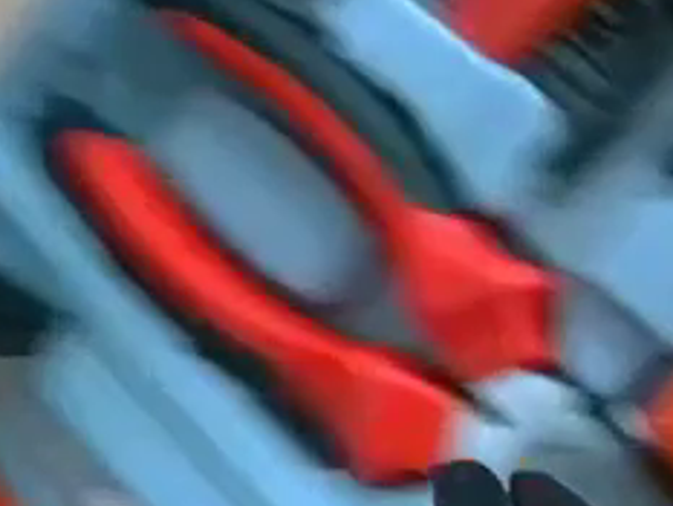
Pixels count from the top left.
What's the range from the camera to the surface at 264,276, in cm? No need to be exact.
~17 cm
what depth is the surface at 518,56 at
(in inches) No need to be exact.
~6 in
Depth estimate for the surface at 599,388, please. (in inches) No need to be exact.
~6 in
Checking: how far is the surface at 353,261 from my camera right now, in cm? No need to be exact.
~17 cm
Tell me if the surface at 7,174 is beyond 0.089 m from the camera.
yes
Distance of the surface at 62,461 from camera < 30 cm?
yes
